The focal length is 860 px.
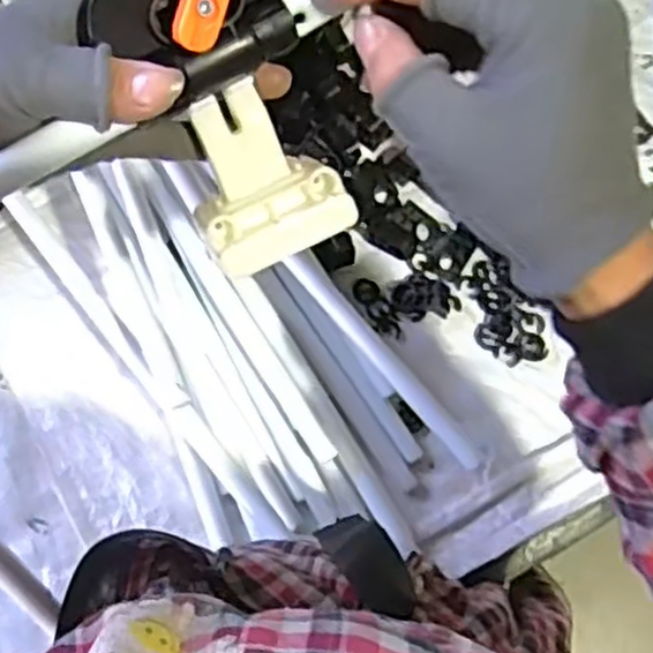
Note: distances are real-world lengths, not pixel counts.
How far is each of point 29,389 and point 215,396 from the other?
0.15 m

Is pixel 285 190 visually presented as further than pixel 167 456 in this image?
No

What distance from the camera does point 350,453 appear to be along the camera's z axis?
1.994 ft

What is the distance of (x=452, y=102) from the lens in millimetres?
291

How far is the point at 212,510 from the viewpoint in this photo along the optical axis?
2.006ft

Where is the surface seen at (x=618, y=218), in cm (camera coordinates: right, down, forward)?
(9.3, -3.5, 28.8)

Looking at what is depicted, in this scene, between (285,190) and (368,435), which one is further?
(368,435)

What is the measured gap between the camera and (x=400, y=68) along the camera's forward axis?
0.30 meters

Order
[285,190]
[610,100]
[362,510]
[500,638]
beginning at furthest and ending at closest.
[362,510] → [500,638] → [285,190] → [610,100]

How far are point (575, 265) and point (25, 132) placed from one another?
20.1cm

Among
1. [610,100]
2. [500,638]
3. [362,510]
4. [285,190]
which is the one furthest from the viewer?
[362,510]

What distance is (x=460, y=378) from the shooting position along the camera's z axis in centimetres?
66.1

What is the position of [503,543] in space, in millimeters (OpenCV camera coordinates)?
(119, 148, 612)

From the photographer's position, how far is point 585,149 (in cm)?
28.1

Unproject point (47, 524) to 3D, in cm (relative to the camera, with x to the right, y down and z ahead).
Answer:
(-20.9, 14.9, 63.1)

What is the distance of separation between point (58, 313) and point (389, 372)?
0.26 meters

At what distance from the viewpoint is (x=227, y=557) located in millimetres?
459

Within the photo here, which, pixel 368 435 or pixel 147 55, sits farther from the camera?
pixel 368 435

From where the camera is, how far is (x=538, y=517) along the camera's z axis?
0.62m

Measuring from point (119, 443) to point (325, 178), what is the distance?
0.36m

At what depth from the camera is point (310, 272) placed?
611 millimetres

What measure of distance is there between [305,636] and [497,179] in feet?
0.51

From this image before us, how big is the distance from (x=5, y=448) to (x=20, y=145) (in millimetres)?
393
